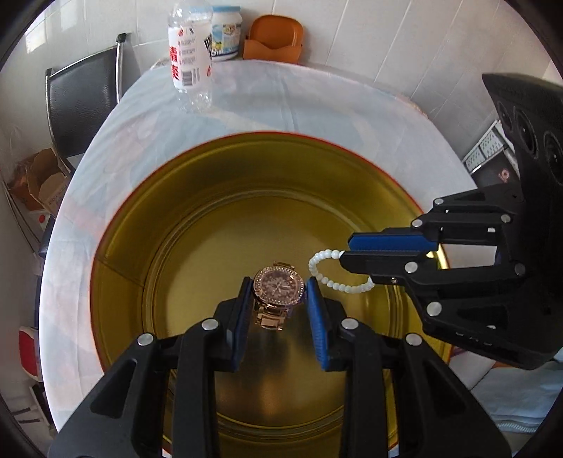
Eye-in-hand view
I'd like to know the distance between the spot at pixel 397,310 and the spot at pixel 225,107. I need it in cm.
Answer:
38.5 cm or so.
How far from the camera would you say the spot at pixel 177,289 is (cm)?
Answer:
17.6 cm.
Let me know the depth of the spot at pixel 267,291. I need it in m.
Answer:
Estimated at 0.114 m.
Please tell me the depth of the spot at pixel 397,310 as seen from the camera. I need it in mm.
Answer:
I'd estimate 198 mm.
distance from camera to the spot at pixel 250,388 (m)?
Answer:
The depth is 0.148 m.
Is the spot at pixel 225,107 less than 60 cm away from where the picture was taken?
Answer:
yes
